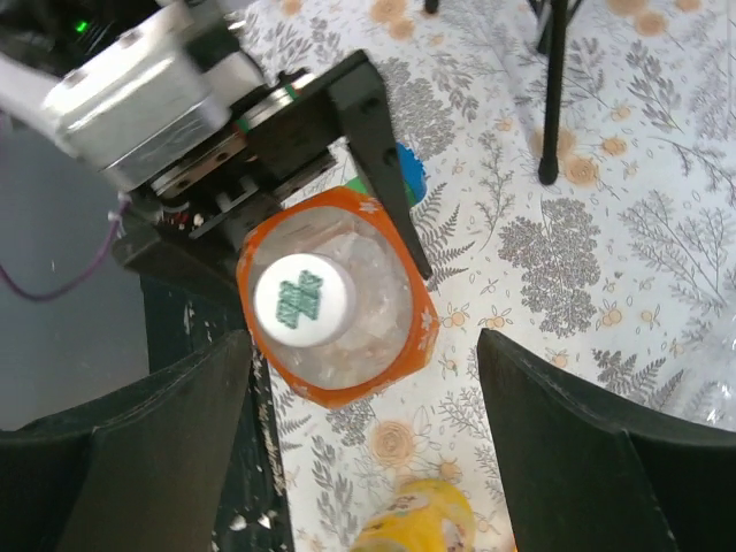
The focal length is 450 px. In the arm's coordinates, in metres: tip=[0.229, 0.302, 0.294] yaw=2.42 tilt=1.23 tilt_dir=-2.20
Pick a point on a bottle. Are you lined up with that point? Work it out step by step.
Bottle: at (340, 316)
Spot straight below the gripper: (364, 339)
Error right in the image ≈ -0.003 m
Error up in the image ≈ 0.003 m
Image right, in the arm's axes = (cos(yaw), sin(yaw)) = (cos(2.42), sin(2.42)) = (-0.751, 0.661)
Image up, in the arm's axes = (-sin(yaw), cos(yaw)) = (-0.661, -0.751)
Move = error right × image right + error up × image up = -0.003 × (-0.751, 0.661) + 0.003 × (-0.661, -0.751) = (0.000, -0.004) m
Target = tip + move = (0.229, 0.302) + (0.000, -0.004) = (0.229, 0.298) m
Distance to move = √(0.000² + (-0.004)²) = 0.004 m
Lined up (within 0.02 m)? 0.004 < 0.02, so yes
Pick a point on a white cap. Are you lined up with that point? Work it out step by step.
White cap: at (305, 292)
Spot straight below the gripper: (364, 339)
Error right in the image ≈ -0.013 m
Error up in the image ≈ 0.010 m
Image right, in the arm's axes = (cos(yaw), sin(yaw)) = (cos(2.42), sin(2.42)) = (-0.751, 0.661)
Image up, in the arm's axes = (-sin(yaw), cos(yaw)) = (-0.661, -0.751)
Move = error right × image right + error up × image up = -0.013 × (-0.751, 0.661) + 0.010 × (-0.661, -0.751) = (0.003, -0.016) m
Target = tip + move = (0.229, 0.302) + (0.003, -0.016) = (0.232, 0.286) m
Distance to move = √(0.003² + (-0.016)²) = 0.016 m
Lined up (within 0.02 m)? 0.016 < 0.02, so yes
